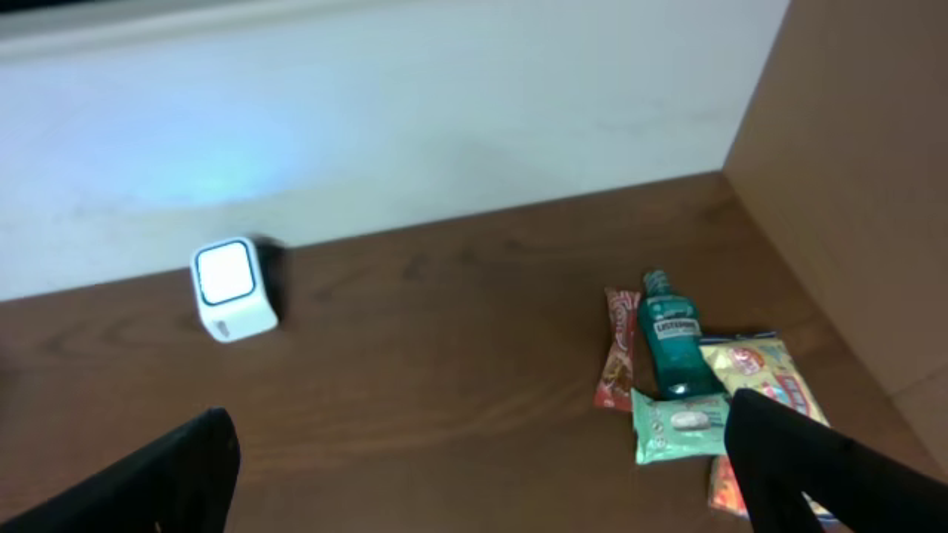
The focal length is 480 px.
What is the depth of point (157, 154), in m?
0.600
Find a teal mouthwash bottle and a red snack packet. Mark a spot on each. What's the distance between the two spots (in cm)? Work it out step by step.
Teal mouthwash bottle: at (670, 338), depth ~ 60.9 cm
Red snack packet: at (615, 348), depth ~ 61.4 cm
Difference in the image plane ~ 7.0 cm
Depth difference = 61.4 - 60.9 = 0.5 cm
Straight-line distance = sqrt(difference in the image plane**2 + depth difference**2) = sqrt(7.0**2 + 0.5**2) = 7.0 cm
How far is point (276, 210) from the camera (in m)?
0.708
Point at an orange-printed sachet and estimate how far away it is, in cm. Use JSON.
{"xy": [756, 370], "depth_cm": 54.6}
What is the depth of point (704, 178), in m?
0.818
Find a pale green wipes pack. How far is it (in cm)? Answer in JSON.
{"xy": [677, 425], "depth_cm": 54.5}
